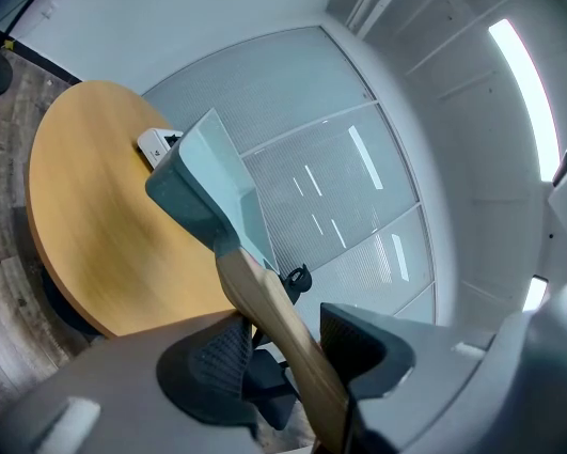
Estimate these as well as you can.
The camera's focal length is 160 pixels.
Measured from the camera, point [282, 209] sits behind point [262, 375] by 512mm.
The 3D distance between point [282, 209] and point [391, 238] comes to 1036mm.
Given point [297, 85] and point [391, 238], the farther one from the lens is point [391, 238].
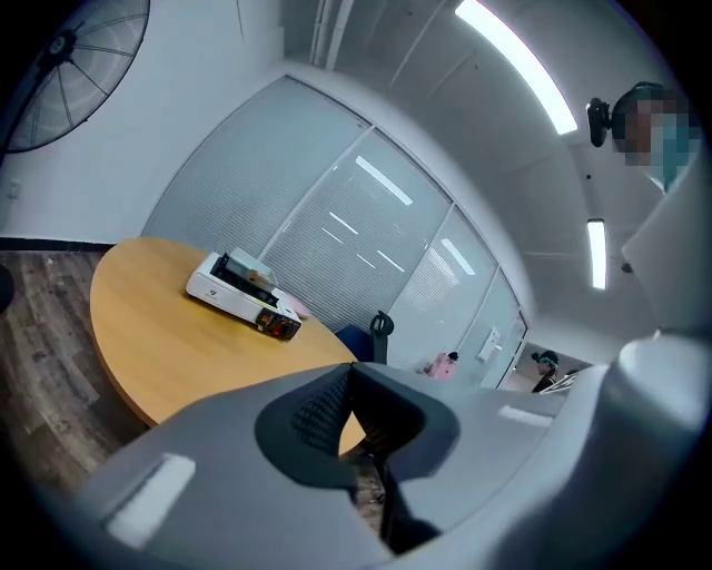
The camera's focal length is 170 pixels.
The 3D distance between point [471, 302] and point [290, 362] comes to 1883mm.
Given point [229, 344] and point [290, 362], the farther one from the lens is point [290, 362].
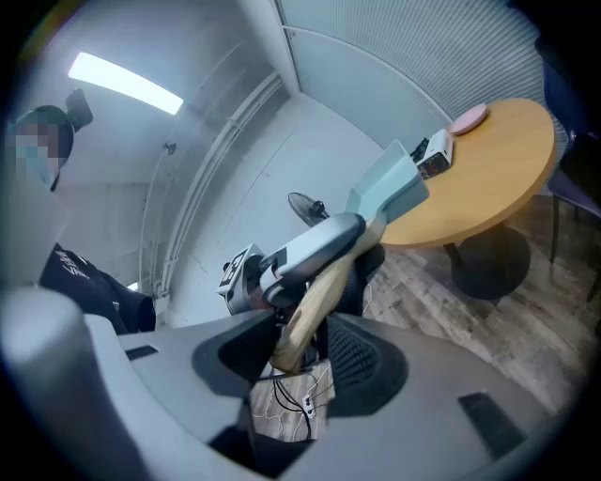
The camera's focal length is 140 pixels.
The 3D distance between point [244, 224] and point [322, 301] comes to 2519mm.
Given point [322, 301] and point [244, 224], the farther one from the lens is point [244, 224].
